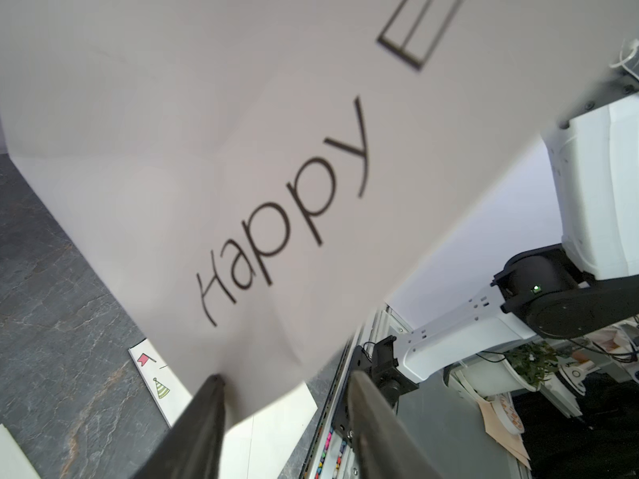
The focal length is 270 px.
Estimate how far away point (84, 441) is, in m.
0.31
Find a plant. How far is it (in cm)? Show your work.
Pixel: (532, 358)
Opposite edges: (518, 373), (549, 345)
Size in pixels = √((549 − 518)² + (373 − 345)²) = 42 px
Physical size ≈ 10.4 cm
Depth = focal length × physical size / size in pixels = 270 × 10.4 / 42 = 66.9 cm
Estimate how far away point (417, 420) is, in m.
0.60
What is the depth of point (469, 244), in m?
0.64
